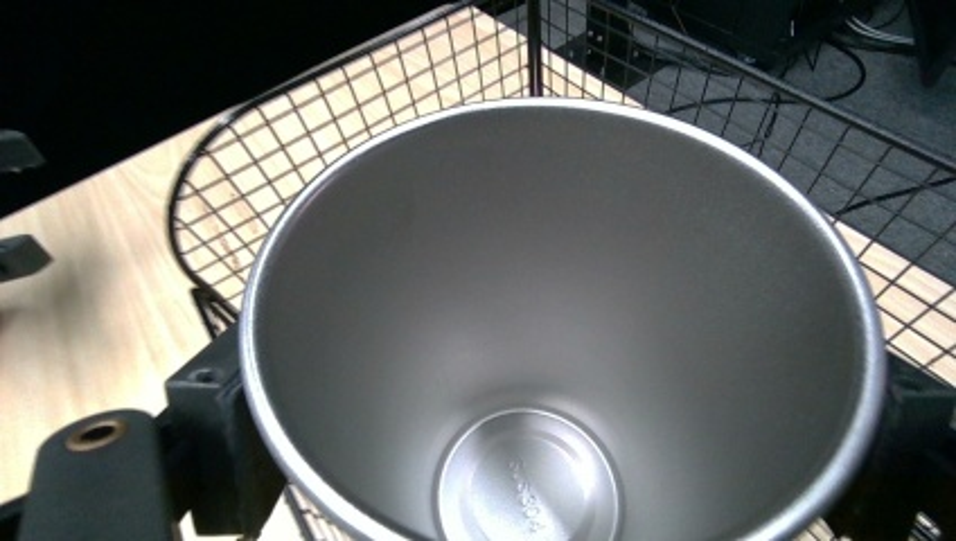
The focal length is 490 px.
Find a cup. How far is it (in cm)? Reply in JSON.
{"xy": [564, 339], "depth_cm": 12.2}
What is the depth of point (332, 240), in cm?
8.0
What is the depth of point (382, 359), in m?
0.10
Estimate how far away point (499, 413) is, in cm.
13.5
